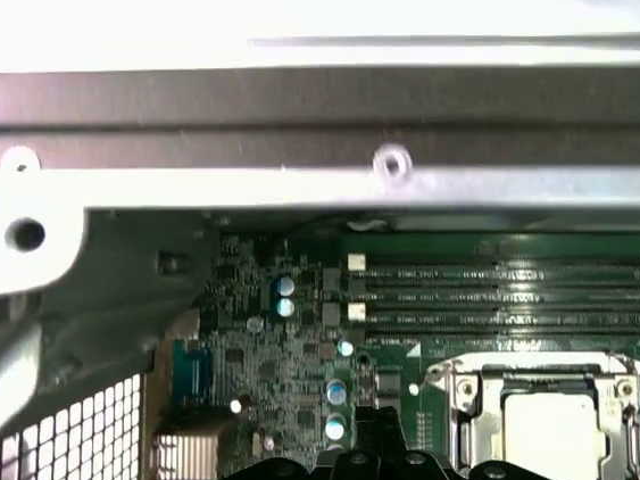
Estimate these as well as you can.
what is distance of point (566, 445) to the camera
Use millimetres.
Close to 186 millimetres.
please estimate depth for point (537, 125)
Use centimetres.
Depth: 6 centimetres.
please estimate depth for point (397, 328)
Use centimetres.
Its depth is about 20 centimetres.
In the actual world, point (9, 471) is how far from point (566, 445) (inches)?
8 inches
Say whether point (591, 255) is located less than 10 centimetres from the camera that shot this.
nope
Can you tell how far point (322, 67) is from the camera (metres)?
I'd estimate 0.06 metres.
